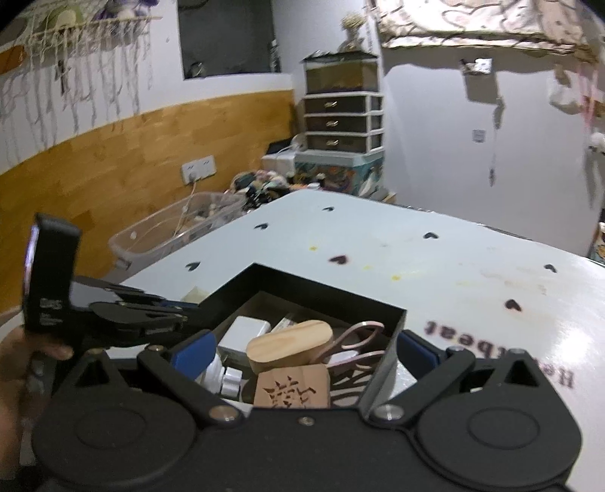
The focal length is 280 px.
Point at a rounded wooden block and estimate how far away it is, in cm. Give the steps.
Pixel: (289, 340)
Edges: (247, 356), (333, 336)
Span in the image = √((333 − 247)² + (356 − 336)²) = 88 px
True span ≈ 8.5 cm
Depth = focal length × true span ÷ span in the image = 280 × 8.5 ÷ 88 = 27.0 cm
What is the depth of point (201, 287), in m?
0.431
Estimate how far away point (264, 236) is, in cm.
56.4
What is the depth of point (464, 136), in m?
1.012
